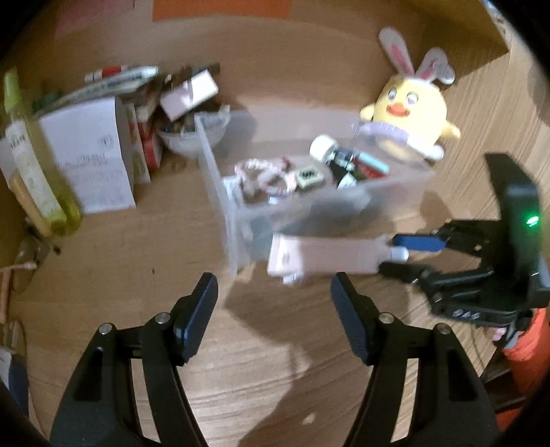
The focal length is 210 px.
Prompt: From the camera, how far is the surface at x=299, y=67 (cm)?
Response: 28.5

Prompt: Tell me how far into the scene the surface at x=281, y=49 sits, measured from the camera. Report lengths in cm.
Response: 25.2

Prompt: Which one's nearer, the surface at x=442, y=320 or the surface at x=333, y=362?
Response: surface at x=333, y=362

